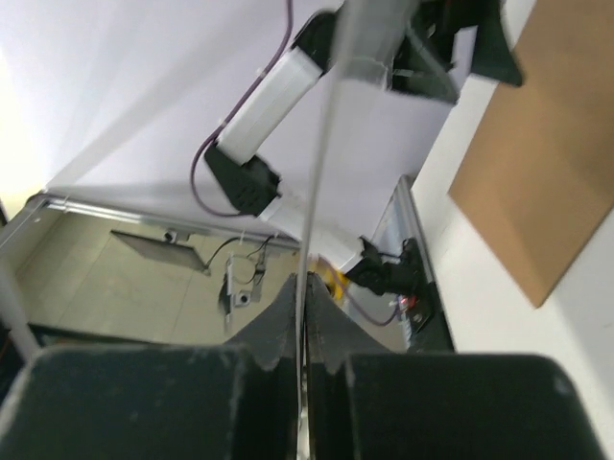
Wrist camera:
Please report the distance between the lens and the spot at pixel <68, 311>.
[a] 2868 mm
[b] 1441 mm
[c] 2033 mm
a
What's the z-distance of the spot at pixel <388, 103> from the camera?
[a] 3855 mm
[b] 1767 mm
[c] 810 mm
c
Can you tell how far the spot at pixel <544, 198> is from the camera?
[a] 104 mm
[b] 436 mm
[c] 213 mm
b
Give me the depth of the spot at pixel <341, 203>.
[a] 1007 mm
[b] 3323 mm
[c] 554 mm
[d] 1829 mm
a
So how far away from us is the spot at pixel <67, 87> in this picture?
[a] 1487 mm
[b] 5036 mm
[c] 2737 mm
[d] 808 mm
d
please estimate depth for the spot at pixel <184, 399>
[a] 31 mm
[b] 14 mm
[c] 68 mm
a
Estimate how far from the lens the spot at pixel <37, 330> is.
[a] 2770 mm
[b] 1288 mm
a
